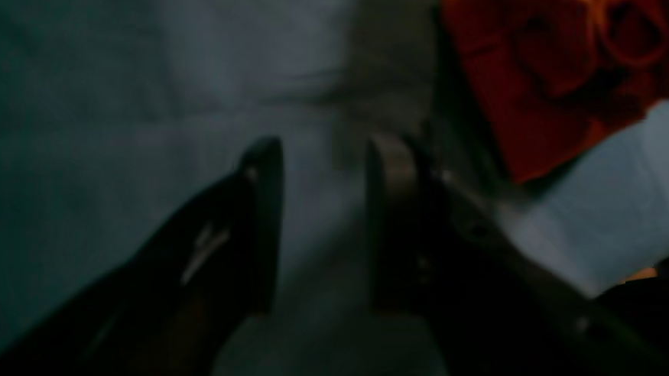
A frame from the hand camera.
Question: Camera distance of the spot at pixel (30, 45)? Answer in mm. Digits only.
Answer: 172

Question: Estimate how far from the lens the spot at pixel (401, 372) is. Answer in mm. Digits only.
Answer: 209

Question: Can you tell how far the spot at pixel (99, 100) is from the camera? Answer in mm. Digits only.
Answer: 178

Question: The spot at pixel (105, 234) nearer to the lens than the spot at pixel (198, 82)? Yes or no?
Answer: Yes

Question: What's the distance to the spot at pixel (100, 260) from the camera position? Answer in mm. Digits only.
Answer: 167

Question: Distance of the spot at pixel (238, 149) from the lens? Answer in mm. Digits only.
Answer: 197

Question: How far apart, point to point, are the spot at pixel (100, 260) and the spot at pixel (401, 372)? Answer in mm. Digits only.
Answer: 150

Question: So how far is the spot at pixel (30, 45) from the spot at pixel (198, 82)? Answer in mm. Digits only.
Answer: 66

